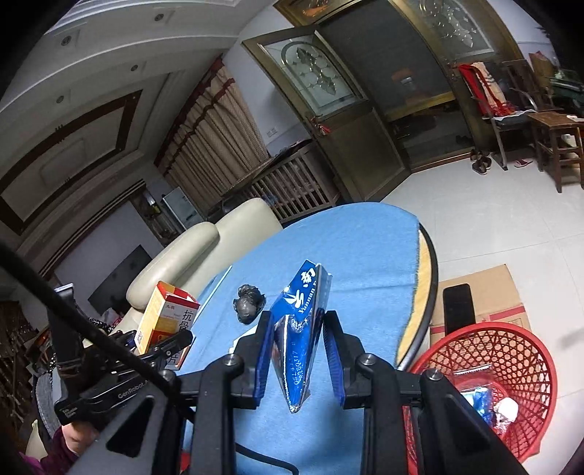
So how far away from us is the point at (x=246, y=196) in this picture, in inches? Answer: The depth is 106.6 inches.
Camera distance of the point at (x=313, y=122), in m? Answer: It's about 1.660 meters away.
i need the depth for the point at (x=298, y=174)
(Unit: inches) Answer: About 86.4 inches.
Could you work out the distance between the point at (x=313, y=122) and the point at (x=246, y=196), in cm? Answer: That's roughly 135.3 centimeters.
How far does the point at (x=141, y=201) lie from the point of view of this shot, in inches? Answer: Its depth is about 146.6 inches.
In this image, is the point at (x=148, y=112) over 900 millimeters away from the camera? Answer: Yes
